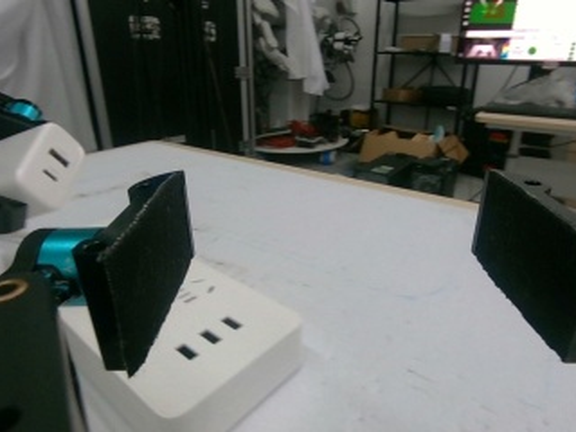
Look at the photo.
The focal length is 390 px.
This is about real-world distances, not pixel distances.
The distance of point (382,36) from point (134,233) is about 3.5m.
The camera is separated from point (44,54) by 1.6m.
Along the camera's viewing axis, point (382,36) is 3.2m out.
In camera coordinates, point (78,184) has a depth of 0.5m.
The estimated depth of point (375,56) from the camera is 3.0m.
